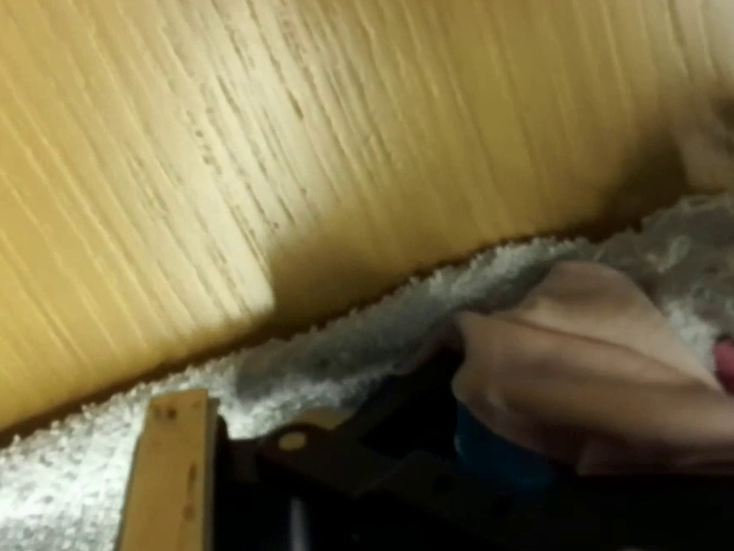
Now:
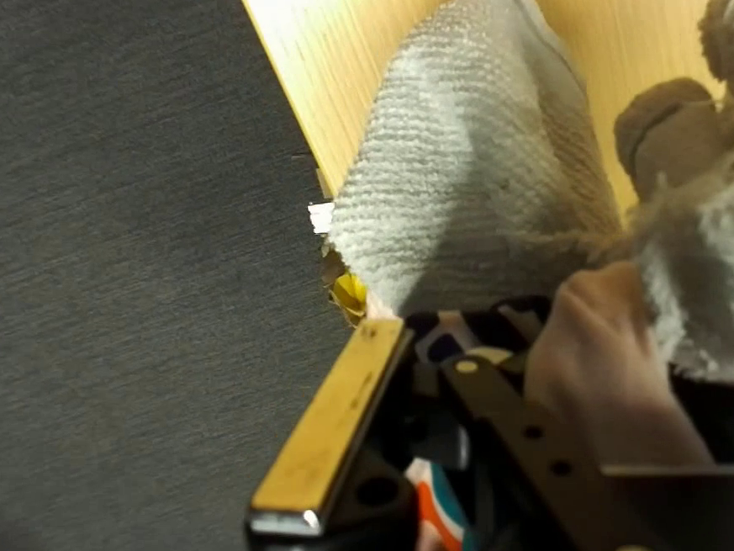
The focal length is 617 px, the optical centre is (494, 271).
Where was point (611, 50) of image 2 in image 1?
hidden
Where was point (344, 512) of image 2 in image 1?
on the gripper
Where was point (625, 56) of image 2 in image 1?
hidden
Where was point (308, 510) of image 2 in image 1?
out of view
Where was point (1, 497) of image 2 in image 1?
out of view
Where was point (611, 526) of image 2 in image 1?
on the gripper
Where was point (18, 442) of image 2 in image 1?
out of view
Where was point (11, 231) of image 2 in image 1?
out of view
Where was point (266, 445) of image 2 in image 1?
out of view
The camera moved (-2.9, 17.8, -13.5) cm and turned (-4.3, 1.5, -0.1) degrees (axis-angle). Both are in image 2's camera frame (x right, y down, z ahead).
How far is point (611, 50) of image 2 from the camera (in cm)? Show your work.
Same point in image 1: hidden, so can't triangulate
Depth: about 32.0 cm
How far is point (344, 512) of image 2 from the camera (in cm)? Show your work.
Same point in image 1: it moves with the camera, so can't triangulate
Depth: about 8.7 cm
